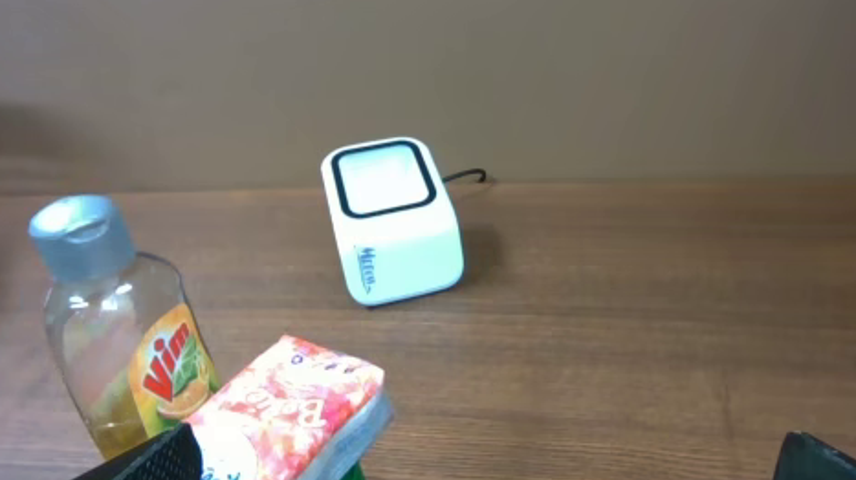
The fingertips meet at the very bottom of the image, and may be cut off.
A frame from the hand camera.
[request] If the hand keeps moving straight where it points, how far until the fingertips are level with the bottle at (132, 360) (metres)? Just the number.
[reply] 0.13
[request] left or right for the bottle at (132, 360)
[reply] left
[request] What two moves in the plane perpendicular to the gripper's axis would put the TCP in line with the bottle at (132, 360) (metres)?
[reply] 0.15 left, 0.07 down
